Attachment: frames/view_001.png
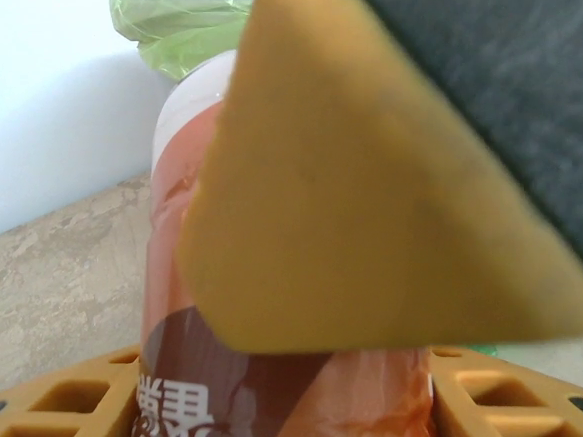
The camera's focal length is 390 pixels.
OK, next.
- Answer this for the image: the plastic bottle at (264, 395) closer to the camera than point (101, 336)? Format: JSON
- {"estimate": true}
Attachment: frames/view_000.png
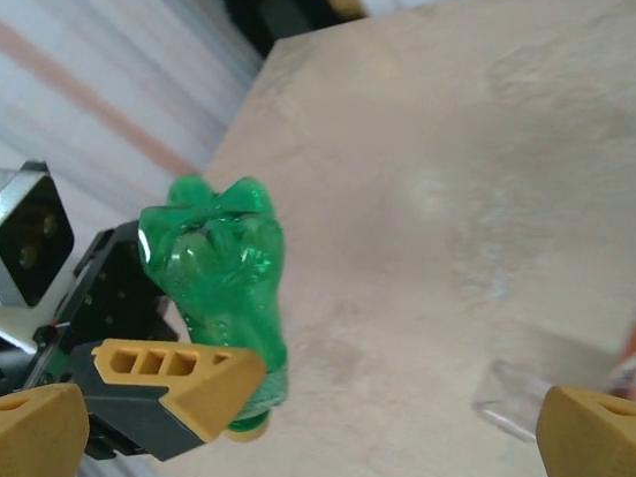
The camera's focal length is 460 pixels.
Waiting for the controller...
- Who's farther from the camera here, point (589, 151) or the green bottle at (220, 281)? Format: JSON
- {"estimate": "point (589, 151)"}
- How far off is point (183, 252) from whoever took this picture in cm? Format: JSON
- {"estimate_cm": 16.1}
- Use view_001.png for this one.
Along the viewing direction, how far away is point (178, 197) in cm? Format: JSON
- {"estimate_cm": 6.2}
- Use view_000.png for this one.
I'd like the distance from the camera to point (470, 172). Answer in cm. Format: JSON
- {"estimate_cm": 46.6}
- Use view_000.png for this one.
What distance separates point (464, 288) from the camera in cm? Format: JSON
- {"estimate_cm": 40.9}
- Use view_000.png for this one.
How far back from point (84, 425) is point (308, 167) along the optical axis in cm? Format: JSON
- {"estimate_cm": 52.8}
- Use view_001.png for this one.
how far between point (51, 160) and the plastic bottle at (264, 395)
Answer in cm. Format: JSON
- {"estimate_cm": 63.2}
